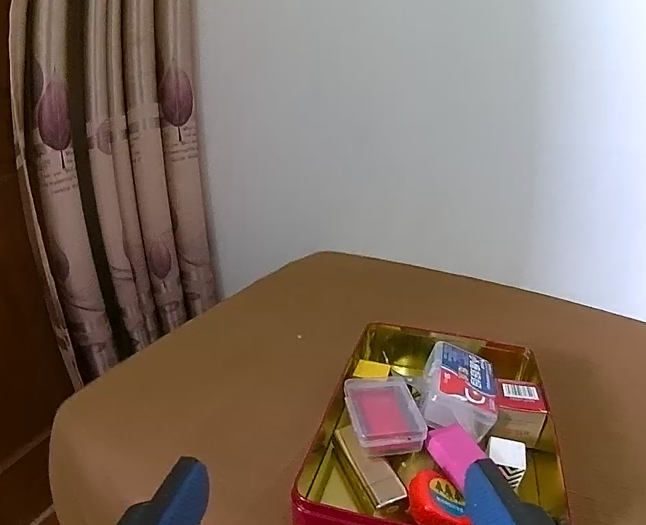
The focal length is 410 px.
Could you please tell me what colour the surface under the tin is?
Brown
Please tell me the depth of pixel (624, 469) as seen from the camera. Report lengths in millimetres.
269
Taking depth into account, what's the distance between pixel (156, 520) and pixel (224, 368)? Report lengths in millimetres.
414
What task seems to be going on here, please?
Picking or placing small items in a tin
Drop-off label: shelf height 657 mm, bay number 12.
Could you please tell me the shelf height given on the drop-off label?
657 mm
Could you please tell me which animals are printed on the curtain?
The curtain is printed with purple tulip-like flowers and writing, rather than animals.
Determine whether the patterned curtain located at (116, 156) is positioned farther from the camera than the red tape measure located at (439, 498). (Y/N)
Y
